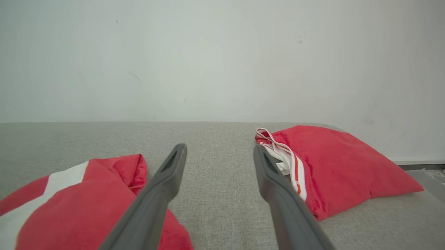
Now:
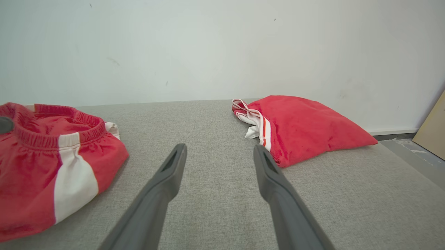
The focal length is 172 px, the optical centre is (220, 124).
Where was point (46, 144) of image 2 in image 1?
moved
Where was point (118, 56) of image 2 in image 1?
[139, 72]
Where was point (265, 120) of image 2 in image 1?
[297, 158]
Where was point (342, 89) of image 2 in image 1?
[368, 114]
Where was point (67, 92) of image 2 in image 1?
[87, 104]
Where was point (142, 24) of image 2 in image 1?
[165, 43]
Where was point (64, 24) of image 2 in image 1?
[90, 39]
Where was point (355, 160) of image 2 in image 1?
[400, 212]
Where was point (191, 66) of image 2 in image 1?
[210, 85]
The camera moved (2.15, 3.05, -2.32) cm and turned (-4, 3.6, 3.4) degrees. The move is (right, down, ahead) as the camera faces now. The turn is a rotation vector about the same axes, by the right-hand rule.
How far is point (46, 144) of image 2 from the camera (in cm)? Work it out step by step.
Match in image 1: it moved, so can't triangulate
Depth ≈ 16.1 cm
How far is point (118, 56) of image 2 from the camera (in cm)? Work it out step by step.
Match in image 1: (139, 72)
Lens distortion: small
Corrected for the turn = (139, 72) rotated by (4, -3.6, -3.4) degrees = (120, 62)
Parallax in y = 62 - 56 = 6 px, too small to triangulate
Depth ≈ 55.5 cm
